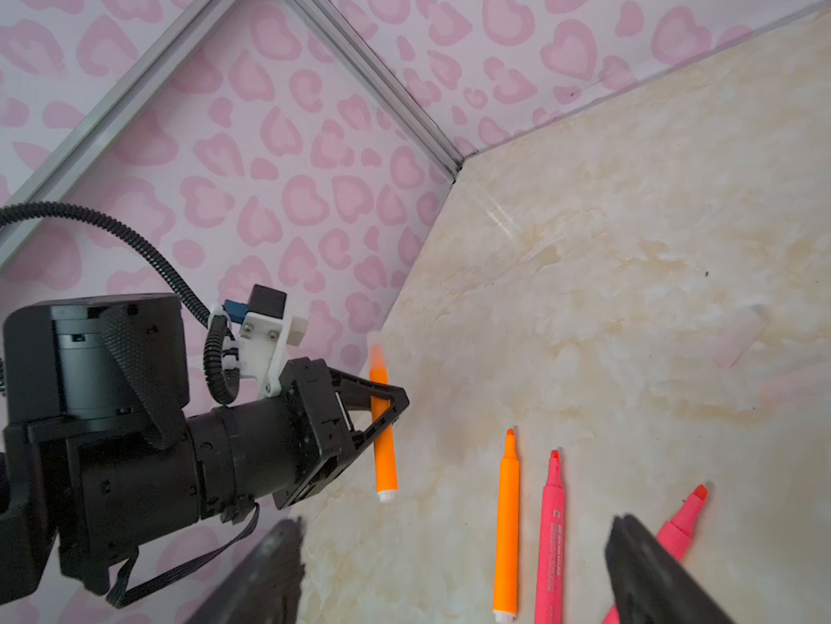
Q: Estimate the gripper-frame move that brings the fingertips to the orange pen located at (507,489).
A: In the gripper frame, the offset from the fingertips to the orange pen located at (507,489) is 4.4 cm to the right, 17.1 cm down and 16.0 cm forward.
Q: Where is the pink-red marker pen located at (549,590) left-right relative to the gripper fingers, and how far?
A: The lateral move that lines the hand up with the pink-red marker pen located at (549,590) is 6.1 cm to the right.
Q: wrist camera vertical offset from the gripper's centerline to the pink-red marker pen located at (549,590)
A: Relative to where the jaws point in the wrist view, the pink-red marker pen located at (549,590) is 17.5 cm down.
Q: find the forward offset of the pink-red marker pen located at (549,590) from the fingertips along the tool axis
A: The forward offset of the pink-red marker pen located at (549,590) from the gripper's fingertips along the tool axis is 9.2 cm.
